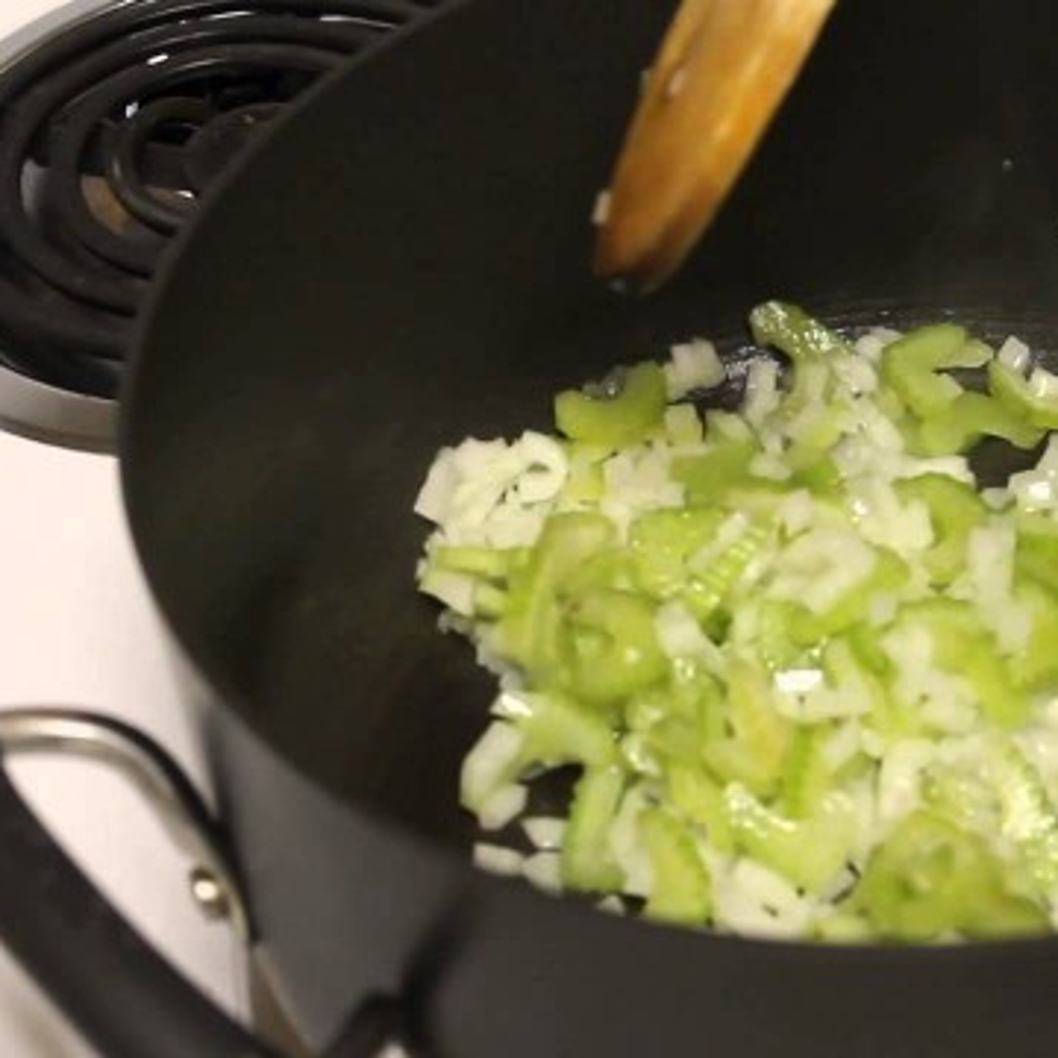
How far away does the green celery slice at (941, 886) sit from the point where this was shot? Roughly is fine.
56 centimetres

How far back from the lens is point (474, 797)? Roughly is fine.
62 centimetres

From where this photo was taken, how far away is point (1050, 242)? Roughly is fine.
69 centimetres

